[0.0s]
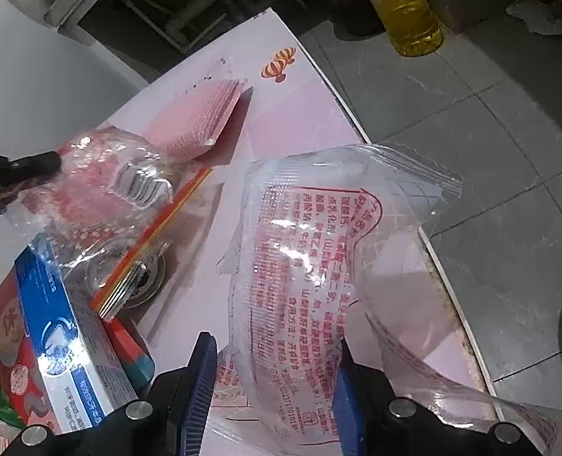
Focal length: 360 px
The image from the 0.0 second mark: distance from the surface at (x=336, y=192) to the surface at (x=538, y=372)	55cm
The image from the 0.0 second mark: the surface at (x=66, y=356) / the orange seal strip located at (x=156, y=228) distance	10cm
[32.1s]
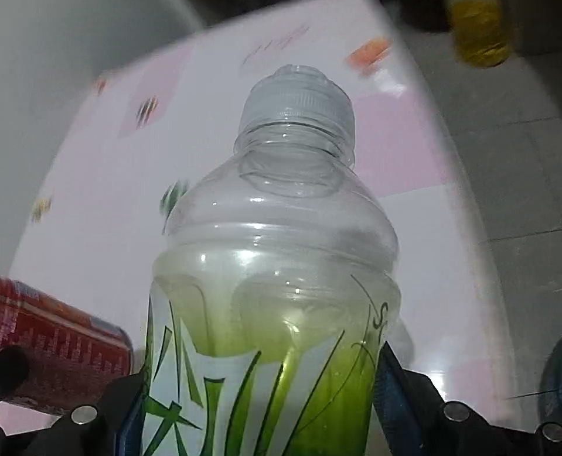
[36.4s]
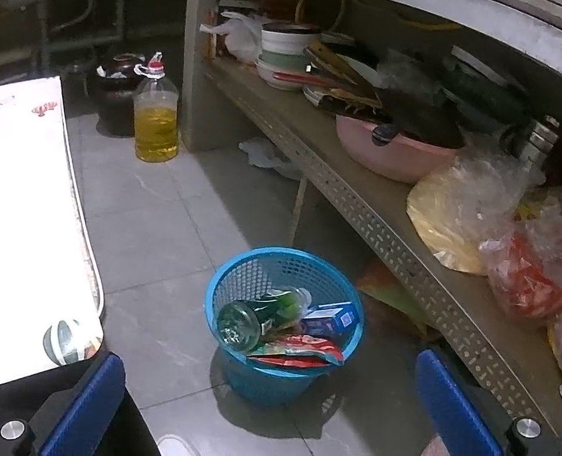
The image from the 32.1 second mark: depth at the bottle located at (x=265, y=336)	8cm
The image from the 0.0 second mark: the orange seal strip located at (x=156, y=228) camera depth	23cm
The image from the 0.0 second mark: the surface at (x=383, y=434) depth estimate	7cm
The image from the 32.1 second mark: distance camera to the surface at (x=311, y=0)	40cm
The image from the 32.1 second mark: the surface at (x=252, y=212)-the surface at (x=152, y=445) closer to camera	the surface at (x=152, y=445)
